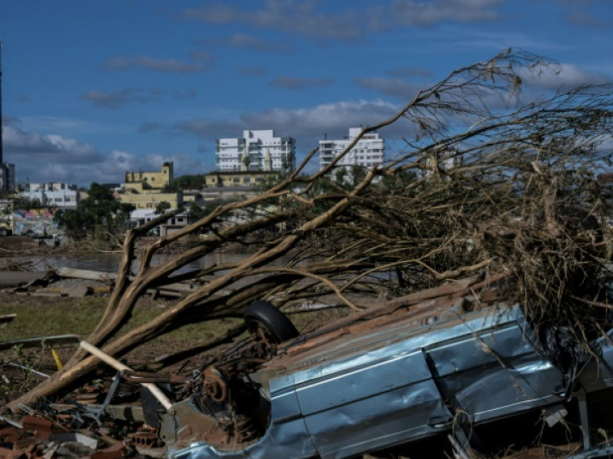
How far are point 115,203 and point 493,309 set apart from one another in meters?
75.7

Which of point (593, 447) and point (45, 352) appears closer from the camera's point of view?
point (593, 447)

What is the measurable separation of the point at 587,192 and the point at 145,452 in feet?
12.7

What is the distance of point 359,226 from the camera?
8.39 m

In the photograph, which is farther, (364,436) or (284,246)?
(284,246)

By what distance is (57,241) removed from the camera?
17.3 meters

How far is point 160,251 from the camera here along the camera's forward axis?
9.74 metres

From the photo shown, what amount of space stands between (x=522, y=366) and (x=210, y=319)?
388cm

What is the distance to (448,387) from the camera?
5.29m

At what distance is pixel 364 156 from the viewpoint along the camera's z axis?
1153 centimetres

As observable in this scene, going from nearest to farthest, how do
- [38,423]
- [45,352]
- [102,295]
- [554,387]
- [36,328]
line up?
[554,387] < [38,423] < [45,352] < [36,328] < [102,295]

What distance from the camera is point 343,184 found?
9854 mm

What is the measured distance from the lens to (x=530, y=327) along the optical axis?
5.23 metres

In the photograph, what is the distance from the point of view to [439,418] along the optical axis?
17.3 ft

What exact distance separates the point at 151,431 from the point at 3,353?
4700mm

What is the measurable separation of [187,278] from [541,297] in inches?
170

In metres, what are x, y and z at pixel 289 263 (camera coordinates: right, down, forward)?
(-0.17, 0.33, 8.72)

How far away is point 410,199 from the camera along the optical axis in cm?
823

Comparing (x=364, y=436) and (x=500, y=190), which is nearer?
(x=364, y=436)

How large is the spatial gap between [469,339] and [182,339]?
7.81 meters

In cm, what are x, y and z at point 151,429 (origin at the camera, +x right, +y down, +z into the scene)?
(-125, 161, 713)

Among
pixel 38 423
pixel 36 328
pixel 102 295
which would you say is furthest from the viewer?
pixel 102 295

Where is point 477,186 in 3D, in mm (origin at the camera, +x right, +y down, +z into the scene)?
(1555, -393, 8028)
